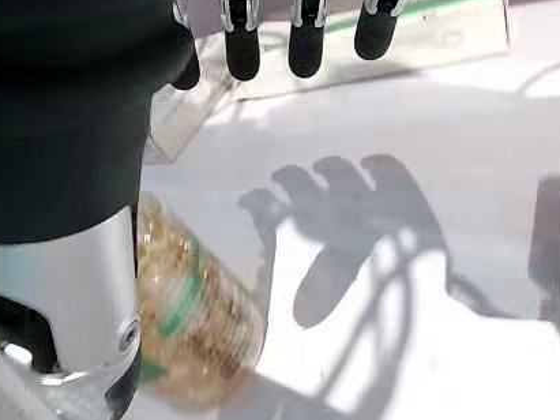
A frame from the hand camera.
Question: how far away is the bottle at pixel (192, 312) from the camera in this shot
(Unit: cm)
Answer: Depth: 14.9 cm.

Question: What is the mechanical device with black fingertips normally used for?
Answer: Grasping and handling objects

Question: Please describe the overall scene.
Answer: A robotic hand with black fingertips is held above a brightly lit white surface, on which it casts a clear shadow. A rounded container with brown and beige tones and green markings lies beside the hand. Pale box-like objects, one with a green stripe, are visible beyond the fingers.

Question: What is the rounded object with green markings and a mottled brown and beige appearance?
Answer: It is a bottle or jar-like container.

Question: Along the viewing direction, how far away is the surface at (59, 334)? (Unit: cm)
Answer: Approximately 7.3 cm.

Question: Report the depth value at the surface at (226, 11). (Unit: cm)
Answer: It's roughly 12.0 cm from the lens.

